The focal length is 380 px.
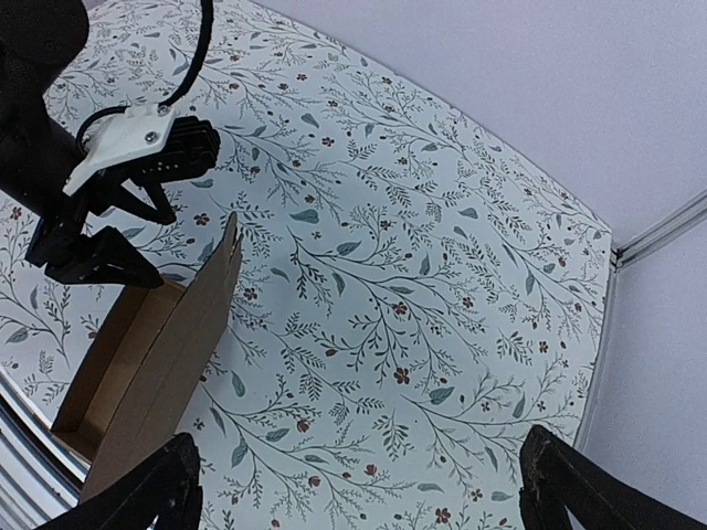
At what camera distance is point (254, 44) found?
550 millimetres

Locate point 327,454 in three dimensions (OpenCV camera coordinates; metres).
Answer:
(-0.027, 0.185, 0.331)

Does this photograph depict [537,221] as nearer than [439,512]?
No

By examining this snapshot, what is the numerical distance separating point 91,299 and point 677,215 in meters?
0.857

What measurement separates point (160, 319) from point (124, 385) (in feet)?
0.255

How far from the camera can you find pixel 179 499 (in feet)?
0.240

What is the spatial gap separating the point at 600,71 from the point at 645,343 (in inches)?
16.17

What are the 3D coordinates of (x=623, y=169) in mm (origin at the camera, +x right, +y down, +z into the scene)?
(448, -155, 505)

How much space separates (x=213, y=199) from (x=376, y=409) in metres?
0.293

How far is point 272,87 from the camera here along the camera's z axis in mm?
513

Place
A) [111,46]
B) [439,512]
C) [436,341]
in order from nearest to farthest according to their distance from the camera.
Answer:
[439,512], [436,341], [111,46]

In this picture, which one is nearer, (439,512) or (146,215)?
(146,215)

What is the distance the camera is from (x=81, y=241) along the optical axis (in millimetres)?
196

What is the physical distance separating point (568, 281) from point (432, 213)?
0.240 metres

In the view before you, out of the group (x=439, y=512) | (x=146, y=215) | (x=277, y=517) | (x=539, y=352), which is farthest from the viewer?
(x=539, y=352)

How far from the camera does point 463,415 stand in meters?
0.381

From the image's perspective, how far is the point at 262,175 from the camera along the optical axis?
1.453 feet

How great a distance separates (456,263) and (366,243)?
11.9cm

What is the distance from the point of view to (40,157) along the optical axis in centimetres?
16.0

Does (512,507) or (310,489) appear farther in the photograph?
(512,507)

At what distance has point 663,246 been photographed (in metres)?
0.519

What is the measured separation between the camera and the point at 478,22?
0.468 meters

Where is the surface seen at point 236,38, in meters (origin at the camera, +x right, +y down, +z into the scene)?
(-0.203, -0.386, 0.548)
